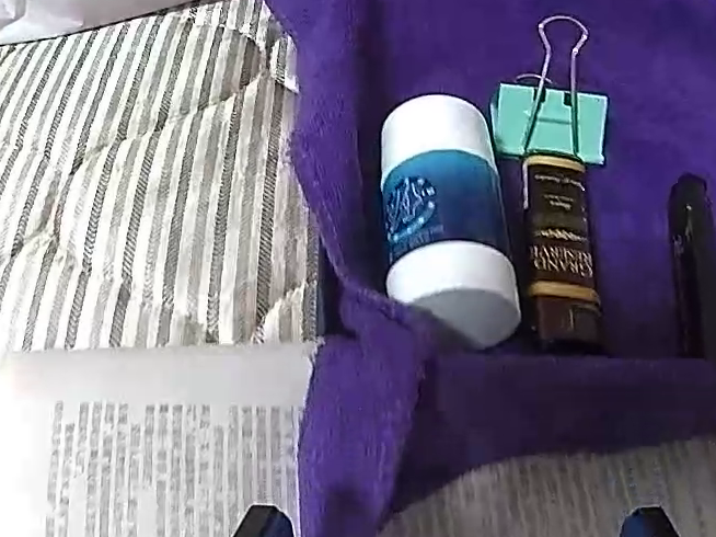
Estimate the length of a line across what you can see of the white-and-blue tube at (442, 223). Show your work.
Physical size ≈ 3.4 cm
Opposite edges: (383, 233), (503, 213)
Size in pixels = √((503 - 383)² + (233 - 213)²) = 122 px
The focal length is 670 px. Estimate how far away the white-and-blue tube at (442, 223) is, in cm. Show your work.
Depth = focal length × physical size / size in pixels = 670 × 3.4 / 122 = 18.7 cm
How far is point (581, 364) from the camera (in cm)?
16.2
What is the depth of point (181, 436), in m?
0.175
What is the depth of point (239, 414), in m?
0.181
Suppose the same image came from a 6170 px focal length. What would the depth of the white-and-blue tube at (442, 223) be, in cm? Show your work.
Depth = focal length × physical size / size in pixels = 6170 × 3.4 / 122 = 172.0 cm
